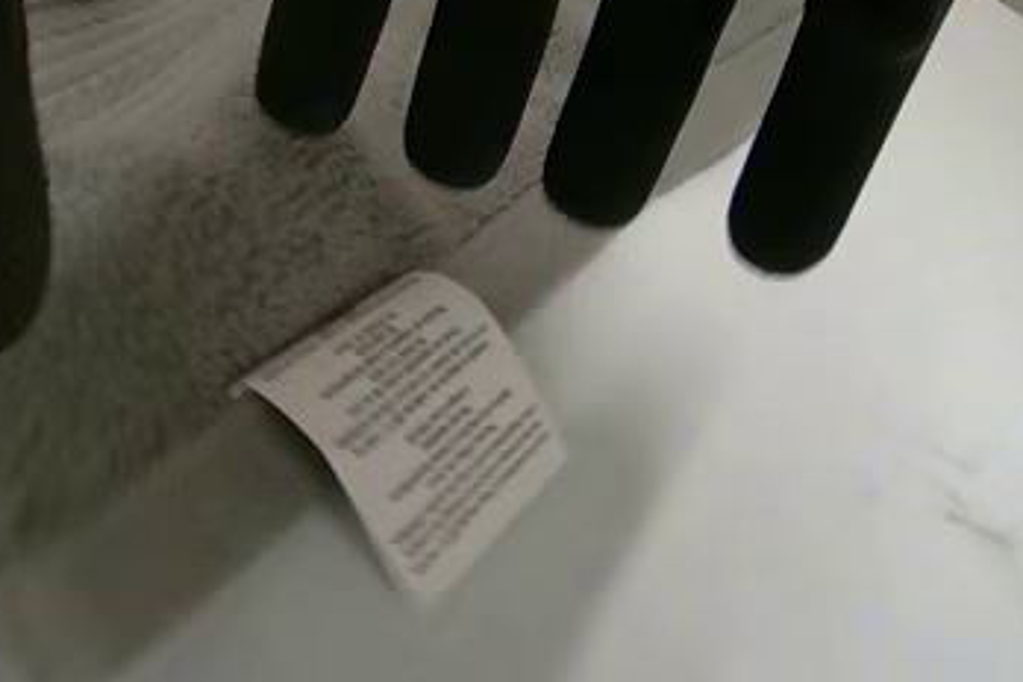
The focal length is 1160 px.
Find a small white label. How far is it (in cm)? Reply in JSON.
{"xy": [415, 398], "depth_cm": 17.9}
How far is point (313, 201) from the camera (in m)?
0.207
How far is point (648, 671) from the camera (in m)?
0.171
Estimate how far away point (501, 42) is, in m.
0.145
